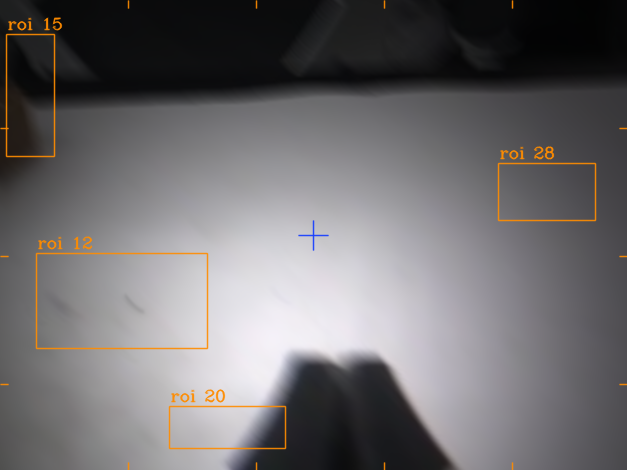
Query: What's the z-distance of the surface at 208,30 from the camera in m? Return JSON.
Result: {"estimate_m": 0.825}
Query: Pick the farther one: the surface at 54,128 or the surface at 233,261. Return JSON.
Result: {"estimate": "surface at 54,128"}
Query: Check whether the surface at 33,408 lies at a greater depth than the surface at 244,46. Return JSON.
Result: {"estimate": false}
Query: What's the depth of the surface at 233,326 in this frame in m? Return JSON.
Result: {"estimate_m": 0.393}
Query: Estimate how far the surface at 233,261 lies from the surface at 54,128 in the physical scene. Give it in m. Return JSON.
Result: {"estimate_m": 0.218}
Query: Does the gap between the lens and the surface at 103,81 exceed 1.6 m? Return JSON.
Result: {"estimate": false}
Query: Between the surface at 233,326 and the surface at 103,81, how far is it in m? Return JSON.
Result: {"estimate_m": 0.320}
